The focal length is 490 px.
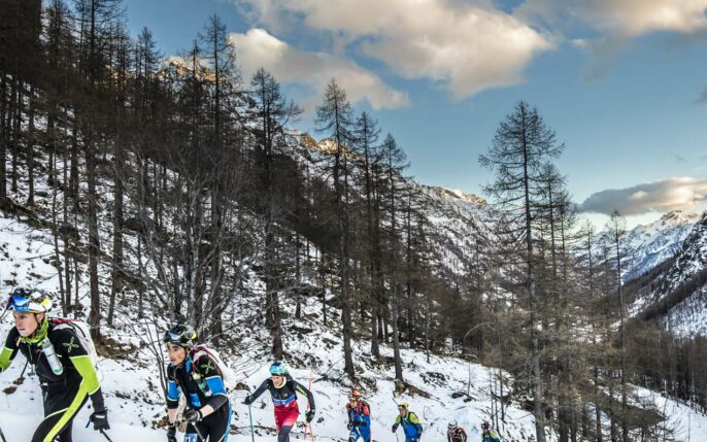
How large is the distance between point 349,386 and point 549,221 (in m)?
12.4

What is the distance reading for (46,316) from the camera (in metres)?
6.39

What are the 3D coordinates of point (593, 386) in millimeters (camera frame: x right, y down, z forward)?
(11673, 8053, 22728)

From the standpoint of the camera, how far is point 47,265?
77.1 feet

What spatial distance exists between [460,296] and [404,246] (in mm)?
22841

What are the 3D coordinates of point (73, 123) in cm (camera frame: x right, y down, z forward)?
(-1336, -469, 2494)

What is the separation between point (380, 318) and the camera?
1533 inches

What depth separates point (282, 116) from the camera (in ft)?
76.3

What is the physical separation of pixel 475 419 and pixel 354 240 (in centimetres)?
1232

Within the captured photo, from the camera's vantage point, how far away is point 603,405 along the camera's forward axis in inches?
929

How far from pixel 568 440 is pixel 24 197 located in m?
33.9

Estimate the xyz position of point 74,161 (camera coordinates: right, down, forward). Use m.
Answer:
(-12.32, -2.64, 23.03)

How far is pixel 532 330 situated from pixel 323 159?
13.6 metres

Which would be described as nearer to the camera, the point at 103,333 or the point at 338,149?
the point at 103,333

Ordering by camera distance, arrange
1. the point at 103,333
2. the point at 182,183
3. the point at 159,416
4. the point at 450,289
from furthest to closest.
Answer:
1. the point at 450,289
2. the point at 103,333
3. the point at 159,416
4. the point at 182,183

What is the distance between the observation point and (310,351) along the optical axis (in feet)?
90.7

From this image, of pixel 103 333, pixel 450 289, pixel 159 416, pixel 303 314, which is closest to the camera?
pixel 159 416

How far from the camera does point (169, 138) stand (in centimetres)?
1562

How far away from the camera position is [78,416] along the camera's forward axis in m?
15.4

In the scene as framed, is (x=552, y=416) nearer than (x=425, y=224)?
Yes

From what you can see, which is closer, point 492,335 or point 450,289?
point 492,335

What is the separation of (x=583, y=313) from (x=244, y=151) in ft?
55.5

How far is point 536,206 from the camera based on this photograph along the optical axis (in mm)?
19830
